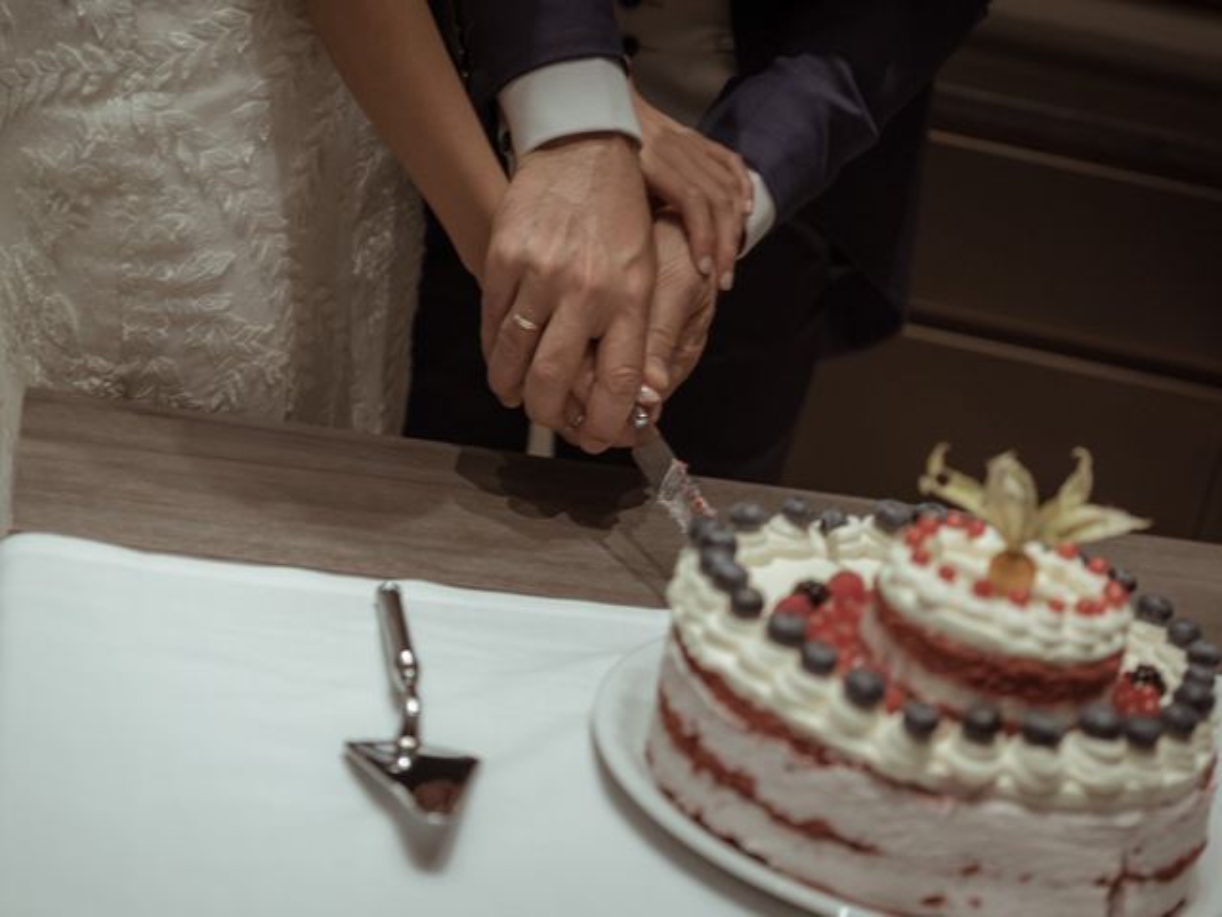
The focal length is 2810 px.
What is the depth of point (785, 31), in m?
2.125
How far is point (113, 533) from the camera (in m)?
1.632
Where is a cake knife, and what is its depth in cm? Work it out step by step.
Location: (669, 476)
Edges: (632, 415), (694, 518)
Apparent size = √((694 - 632)² + (518 - 415)²) = 120 px
True size ≈ 7.6 cm
Depth = focal length × true size / apparent size = 2810 × 7.6 / 120 = 178.0 cm
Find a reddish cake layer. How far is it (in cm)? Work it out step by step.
Location: (997, 665)
Edges: (875, 619), (1106, 690)
Apparent size = √((1106 - 875)² + (690 - 619)²) = 242 px
True size ≈ 11.7 cm
Depth = focal length × true size / apparent size = 2810 × 11.7 / 242 = 135.9 cm
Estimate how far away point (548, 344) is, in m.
1.744
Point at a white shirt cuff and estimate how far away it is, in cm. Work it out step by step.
Location: (568, 104)
Edges: (501, 111), (631, 94)
Apparent size = √((631 - 501)² + (111 - 94)²) = 131 px
True size ≈ 8.5 cm
Depth = focal length × true size / apparent size = 2810 × 8.5 / 131 = 182.3 cm
